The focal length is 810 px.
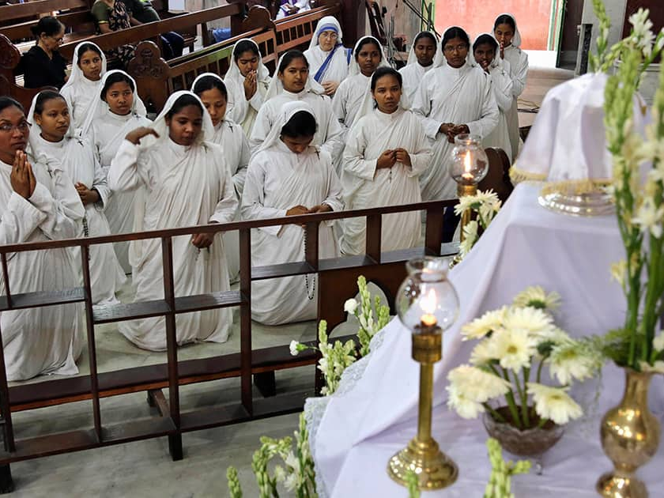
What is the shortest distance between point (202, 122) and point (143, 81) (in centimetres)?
237

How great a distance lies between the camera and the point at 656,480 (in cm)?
171

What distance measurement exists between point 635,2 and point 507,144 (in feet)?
22.8

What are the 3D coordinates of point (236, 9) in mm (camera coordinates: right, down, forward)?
(-1138, -2866, 9646)

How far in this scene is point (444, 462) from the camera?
5.74 feet

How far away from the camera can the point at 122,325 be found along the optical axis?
16.3ft

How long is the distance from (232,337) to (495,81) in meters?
3.94

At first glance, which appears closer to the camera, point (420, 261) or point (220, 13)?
point (420, 261)

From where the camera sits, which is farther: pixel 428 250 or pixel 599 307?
pixel 428 250

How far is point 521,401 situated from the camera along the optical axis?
177cm

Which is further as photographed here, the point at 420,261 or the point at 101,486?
the point at 101,486

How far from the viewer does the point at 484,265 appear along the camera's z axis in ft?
6.22

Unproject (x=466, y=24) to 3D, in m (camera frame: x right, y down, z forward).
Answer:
(3.40, -5.68, 20.40)

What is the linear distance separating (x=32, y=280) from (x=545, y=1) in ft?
58.2

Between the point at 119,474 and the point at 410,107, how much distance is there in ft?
13.1

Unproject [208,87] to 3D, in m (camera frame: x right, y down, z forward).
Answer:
(-0.80, -1.05, 5.22)

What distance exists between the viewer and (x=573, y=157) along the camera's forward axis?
5.91 ft

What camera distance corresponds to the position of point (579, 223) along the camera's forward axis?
1.80 m

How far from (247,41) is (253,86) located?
0.45 meters

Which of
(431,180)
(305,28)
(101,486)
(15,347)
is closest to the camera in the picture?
(101,486)

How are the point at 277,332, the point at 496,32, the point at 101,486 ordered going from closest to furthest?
1. the point at 101,486
2. the point at 277,332
3. the point at 496,32

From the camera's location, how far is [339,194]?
5.26 metres

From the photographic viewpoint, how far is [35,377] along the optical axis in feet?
14.8
